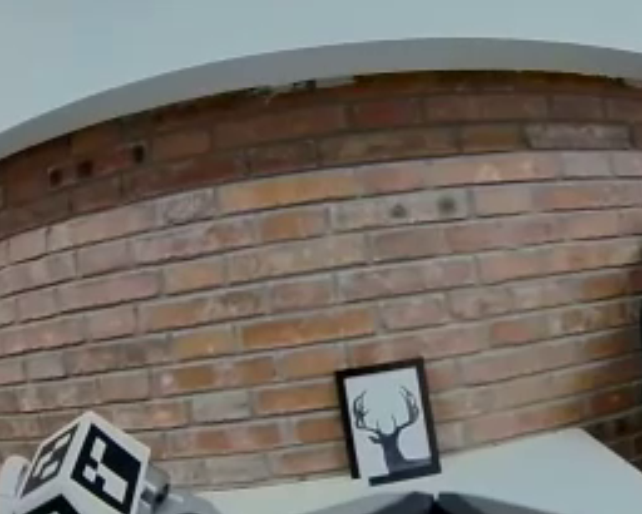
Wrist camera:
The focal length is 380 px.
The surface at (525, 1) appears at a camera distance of 0.491 m.
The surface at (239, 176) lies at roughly 0.680 m from the camera.
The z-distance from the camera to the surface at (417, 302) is 0.626 m.
